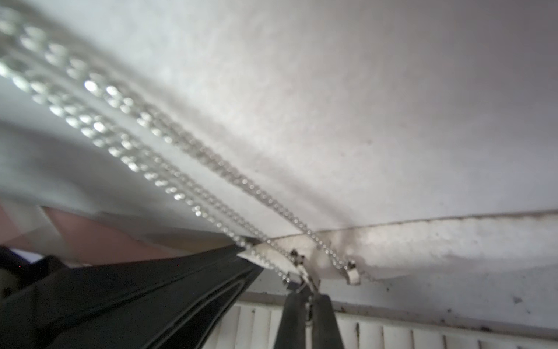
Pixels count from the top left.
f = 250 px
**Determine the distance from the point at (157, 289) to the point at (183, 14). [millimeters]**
112 millimeters

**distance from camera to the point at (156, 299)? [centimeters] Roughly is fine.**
About 11 centimeters.

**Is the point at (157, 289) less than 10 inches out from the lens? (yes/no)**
yes

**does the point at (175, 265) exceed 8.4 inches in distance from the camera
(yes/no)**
no

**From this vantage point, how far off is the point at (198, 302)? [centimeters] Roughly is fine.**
13 centimeters or so.

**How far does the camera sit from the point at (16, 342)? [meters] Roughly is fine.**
0.09 meters or so.

